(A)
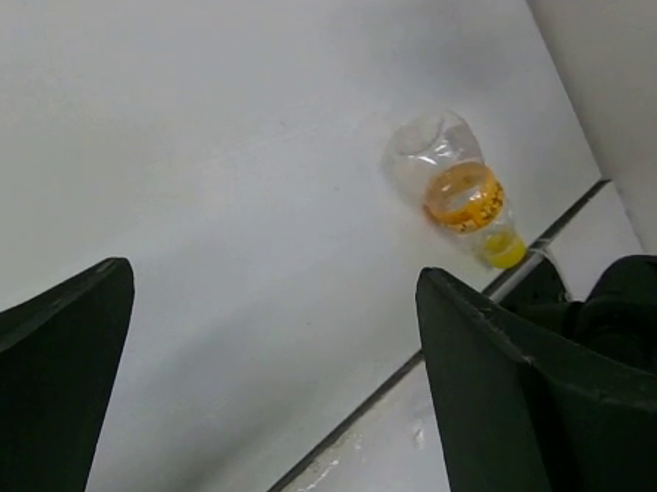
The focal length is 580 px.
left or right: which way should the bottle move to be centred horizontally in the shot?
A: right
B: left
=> B
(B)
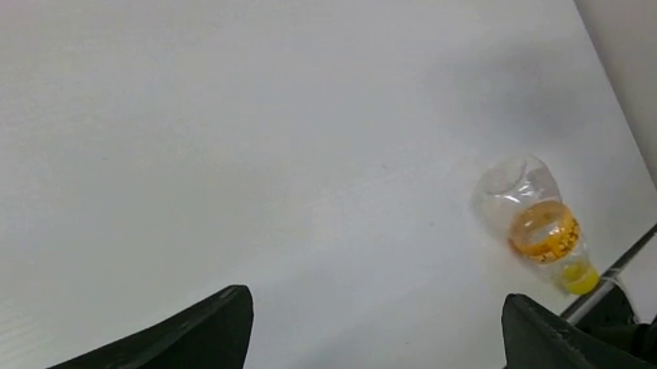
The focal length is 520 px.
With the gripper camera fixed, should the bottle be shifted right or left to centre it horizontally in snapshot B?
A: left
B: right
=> A
